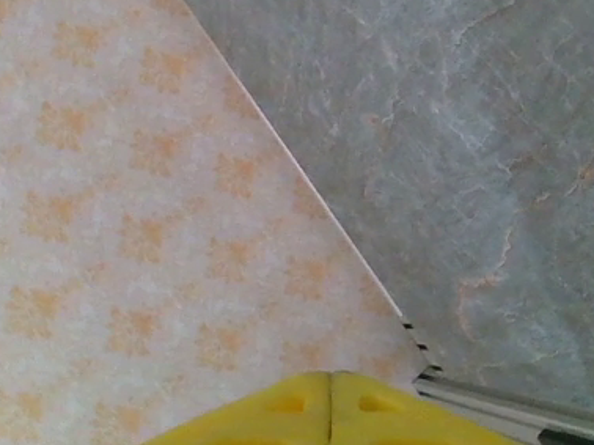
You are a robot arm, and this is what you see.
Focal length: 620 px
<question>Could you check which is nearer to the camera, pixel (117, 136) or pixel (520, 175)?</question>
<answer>Pixel (520, 175)</answer>
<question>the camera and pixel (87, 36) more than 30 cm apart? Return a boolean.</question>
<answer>True</answer>
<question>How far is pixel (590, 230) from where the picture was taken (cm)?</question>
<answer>34.1 cm</answer>
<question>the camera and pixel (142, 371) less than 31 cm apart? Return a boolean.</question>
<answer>False</answer>
